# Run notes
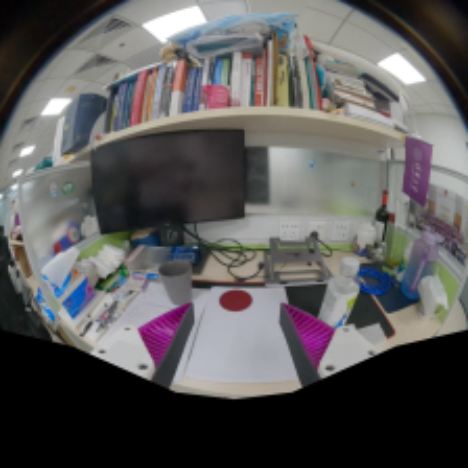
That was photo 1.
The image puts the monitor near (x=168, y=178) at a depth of 22in.
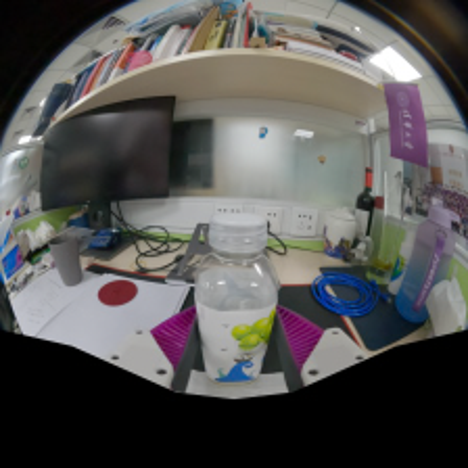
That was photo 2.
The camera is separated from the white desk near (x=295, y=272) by 16in.
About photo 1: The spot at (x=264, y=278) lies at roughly 22in from the camera.
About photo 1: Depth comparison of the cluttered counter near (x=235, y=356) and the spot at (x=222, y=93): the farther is the spot at (x=222, y=93).
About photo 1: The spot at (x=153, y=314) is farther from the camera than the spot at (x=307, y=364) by 13in.
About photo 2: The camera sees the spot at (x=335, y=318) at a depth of 10in.
